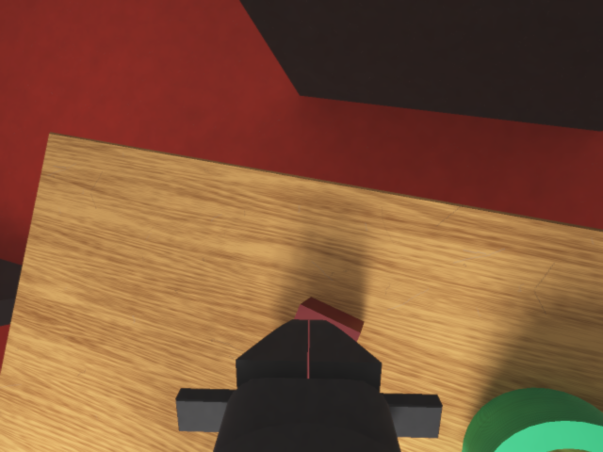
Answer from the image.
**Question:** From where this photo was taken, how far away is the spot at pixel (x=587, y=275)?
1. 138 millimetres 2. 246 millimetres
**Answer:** 2.

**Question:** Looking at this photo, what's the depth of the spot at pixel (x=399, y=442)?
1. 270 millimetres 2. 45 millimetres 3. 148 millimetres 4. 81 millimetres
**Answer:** 1.

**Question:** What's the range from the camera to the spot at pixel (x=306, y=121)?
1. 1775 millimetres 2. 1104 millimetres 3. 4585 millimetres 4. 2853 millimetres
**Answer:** 2.

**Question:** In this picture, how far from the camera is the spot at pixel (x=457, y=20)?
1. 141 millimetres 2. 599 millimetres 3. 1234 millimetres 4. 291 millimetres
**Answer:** 2.

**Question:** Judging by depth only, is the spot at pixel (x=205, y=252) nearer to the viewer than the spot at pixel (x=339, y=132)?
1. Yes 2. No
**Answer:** 1.

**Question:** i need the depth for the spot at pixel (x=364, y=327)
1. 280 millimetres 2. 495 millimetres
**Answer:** 1.

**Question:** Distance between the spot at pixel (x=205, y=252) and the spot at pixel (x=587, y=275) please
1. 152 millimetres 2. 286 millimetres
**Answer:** 2.

